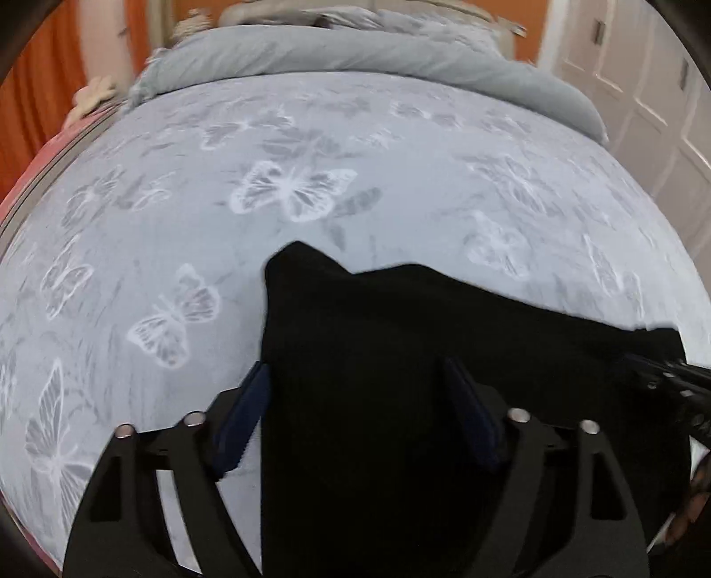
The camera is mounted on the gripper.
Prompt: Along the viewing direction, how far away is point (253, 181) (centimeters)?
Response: ~24.1 centimetres

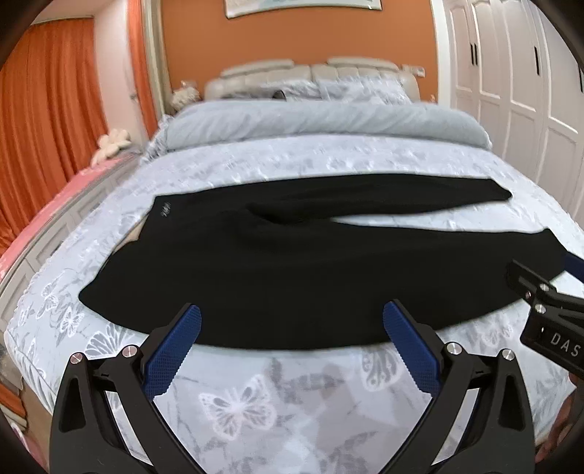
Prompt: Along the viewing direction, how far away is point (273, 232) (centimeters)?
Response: ~32.0 centimetres

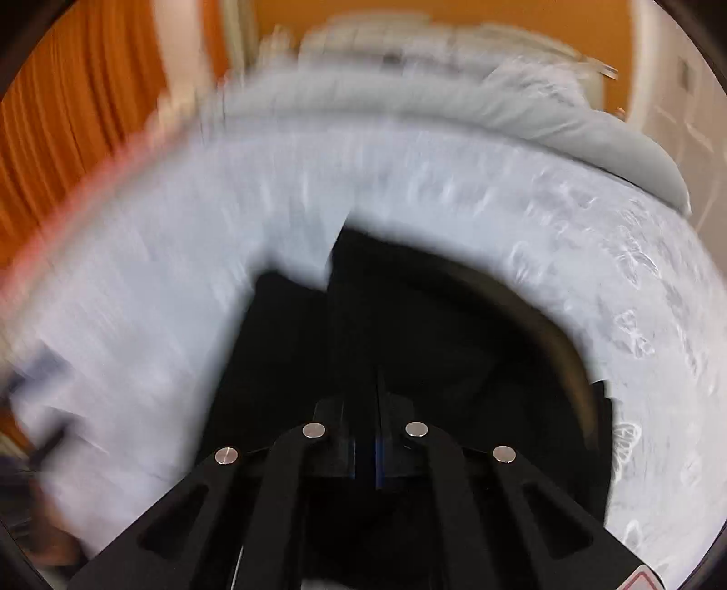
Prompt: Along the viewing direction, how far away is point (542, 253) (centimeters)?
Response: ~32.1 centimetres

